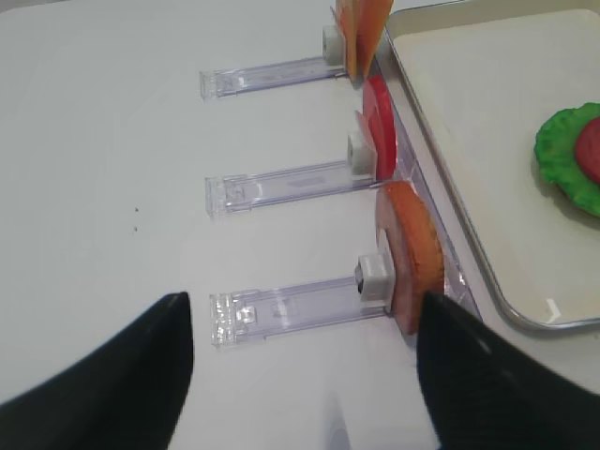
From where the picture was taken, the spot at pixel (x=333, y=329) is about thirty-two centimetres away.
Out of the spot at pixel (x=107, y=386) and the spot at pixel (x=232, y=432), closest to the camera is the spot at pixel (x=107, y=386).
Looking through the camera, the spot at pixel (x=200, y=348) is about thirty-two centimetres away.
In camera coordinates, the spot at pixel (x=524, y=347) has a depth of thirty-one centimetres.
